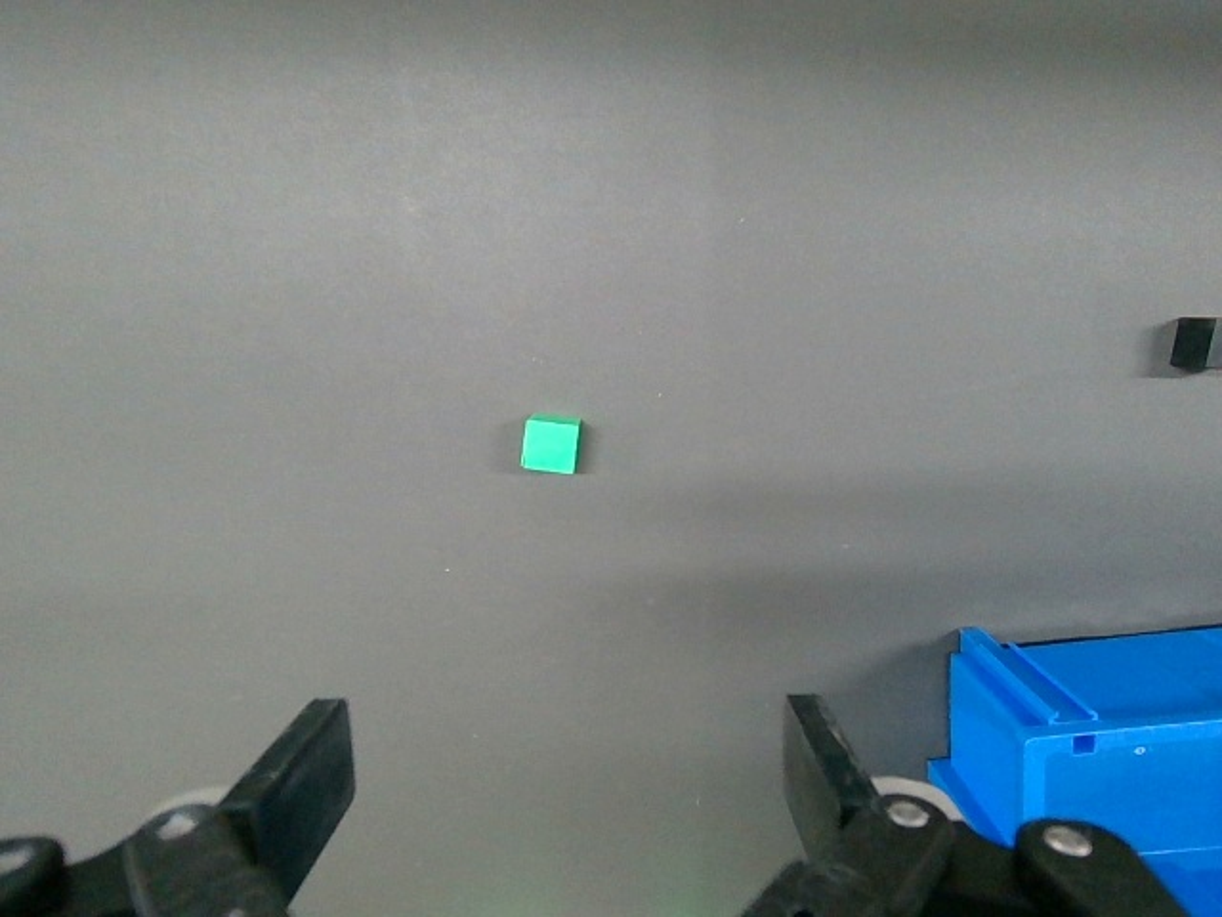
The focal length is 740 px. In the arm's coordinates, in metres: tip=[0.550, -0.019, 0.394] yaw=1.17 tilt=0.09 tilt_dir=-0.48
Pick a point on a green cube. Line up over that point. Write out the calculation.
Green cube: at (548, 444)
Going straight down, the gripper lands at: (607, 455)
Offset right in the picture ≈ -0.039 m
Offset up in the picture ≈ 0.014 m
Picture right, in the arm's axes = (cos(yaw), sin(yaw)) = (cos(1.17), sin(1.17)) = (0.390, 0.921)
Picture up, in the arm's axes = (-sin(yaw), cos(yaw)) = (-0.921, 0.390)
Move = offset right × picture right + offset up × picture up = -0.039 × (0.390, 0.921) + 0.014 × (-0.921, 0.390) = (-0.028, -0.030) m
Goal = tip + move = (0.550, -0.019) + (-0.028, -0.030) = (0.522, -0.049) m
Distance to move = √((-0.028)² + (-0.030)²) = 0.041 m
Lined up before moving (within 0.02 m)? 0.041 ≥ 0.02, so no
